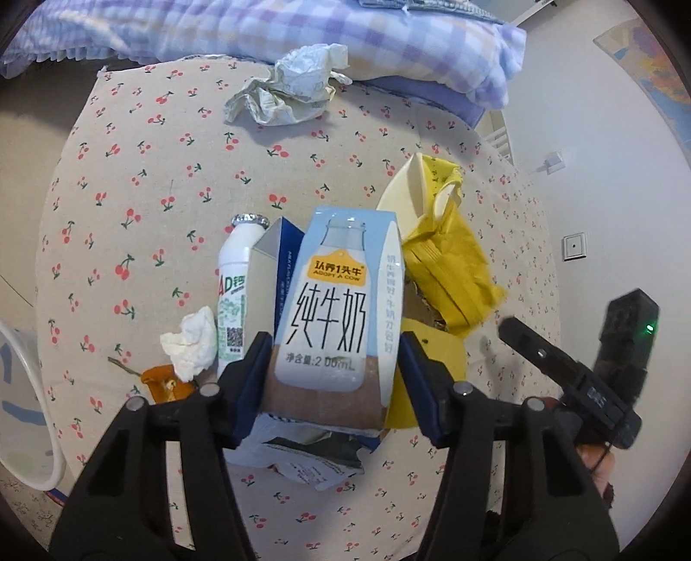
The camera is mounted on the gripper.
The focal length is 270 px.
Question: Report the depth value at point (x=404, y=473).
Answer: 0.19 metres

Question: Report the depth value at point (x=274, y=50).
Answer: 0.19 metres

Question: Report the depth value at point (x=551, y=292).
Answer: 0.38 metres

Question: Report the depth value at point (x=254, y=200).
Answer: 0.19 metres

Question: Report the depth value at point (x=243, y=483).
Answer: 0.14 metres

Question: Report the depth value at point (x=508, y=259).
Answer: 0.31 metres

